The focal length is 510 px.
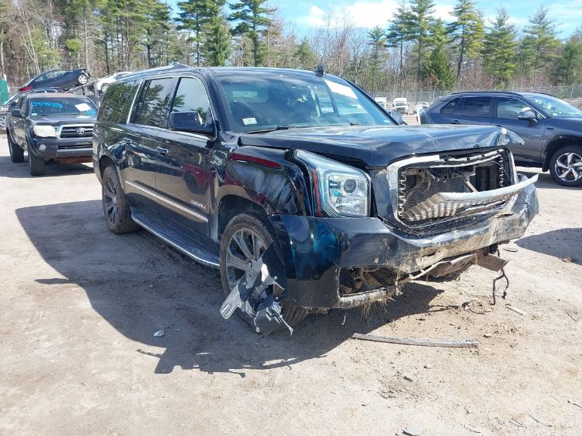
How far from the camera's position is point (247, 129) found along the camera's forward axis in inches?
158

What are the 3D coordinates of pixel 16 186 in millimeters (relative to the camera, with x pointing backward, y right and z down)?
(-10518, -5547, -632)

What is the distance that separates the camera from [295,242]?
9.99ft

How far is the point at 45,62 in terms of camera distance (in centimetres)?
5796

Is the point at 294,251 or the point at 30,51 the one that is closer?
the point at 294,251

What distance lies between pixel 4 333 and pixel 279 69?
328 cm

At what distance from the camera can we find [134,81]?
5.97m

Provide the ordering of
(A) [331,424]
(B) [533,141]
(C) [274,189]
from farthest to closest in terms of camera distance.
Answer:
(B) [533,141], (C) [274,189], (A) [331,424]

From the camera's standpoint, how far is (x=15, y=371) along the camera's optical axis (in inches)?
134

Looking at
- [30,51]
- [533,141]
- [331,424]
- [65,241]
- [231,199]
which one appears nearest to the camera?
[331,424]

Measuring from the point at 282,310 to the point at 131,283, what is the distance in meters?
2.08

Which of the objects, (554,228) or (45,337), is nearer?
(45,337)

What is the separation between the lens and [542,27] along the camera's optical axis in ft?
209

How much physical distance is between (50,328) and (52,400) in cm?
108

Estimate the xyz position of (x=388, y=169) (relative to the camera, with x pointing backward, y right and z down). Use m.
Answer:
(-3.14, 0.60, -0.30)

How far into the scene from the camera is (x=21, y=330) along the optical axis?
3.99 m

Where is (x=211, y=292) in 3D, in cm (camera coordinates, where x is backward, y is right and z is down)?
(-469, -72, 68)

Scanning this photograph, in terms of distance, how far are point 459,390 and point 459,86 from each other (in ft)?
215

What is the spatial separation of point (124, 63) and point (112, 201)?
6136 cm

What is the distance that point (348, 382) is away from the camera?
10.4 ft

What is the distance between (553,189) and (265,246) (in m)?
7.86

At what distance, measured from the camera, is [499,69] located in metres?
63.1

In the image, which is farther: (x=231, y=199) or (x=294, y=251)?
(x=231, y=199)
